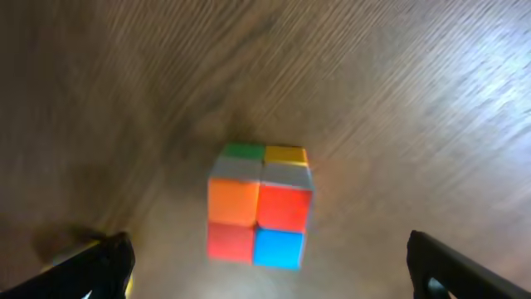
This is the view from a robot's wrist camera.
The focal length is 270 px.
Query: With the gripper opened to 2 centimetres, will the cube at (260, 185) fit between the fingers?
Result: no
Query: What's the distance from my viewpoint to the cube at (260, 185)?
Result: 12.3 centimetres
